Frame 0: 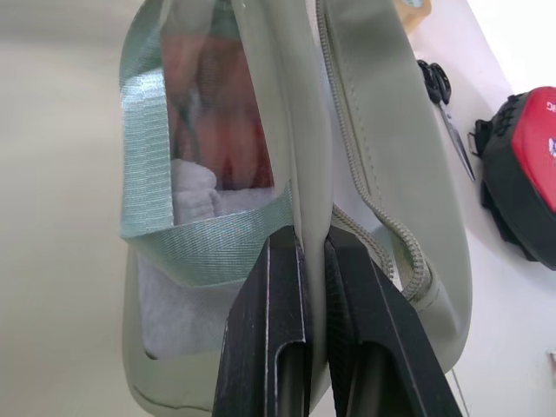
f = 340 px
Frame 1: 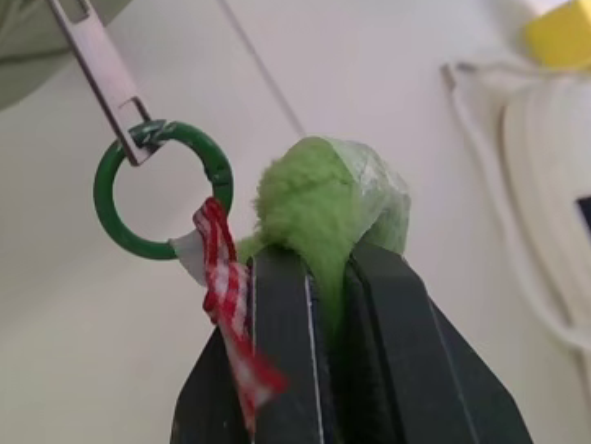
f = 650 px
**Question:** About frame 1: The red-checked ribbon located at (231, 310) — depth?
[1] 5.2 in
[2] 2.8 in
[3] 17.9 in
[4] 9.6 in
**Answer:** 2

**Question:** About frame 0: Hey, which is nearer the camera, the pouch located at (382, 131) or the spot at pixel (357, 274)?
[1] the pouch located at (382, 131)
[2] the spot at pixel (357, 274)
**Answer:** 2

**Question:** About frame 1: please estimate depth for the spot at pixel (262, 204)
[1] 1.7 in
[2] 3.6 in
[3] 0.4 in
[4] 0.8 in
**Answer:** 2

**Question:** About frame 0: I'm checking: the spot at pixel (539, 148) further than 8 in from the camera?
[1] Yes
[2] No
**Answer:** 1

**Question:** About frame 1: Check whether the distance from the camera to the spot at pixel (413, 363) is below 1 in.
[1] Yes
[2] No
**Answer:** 2

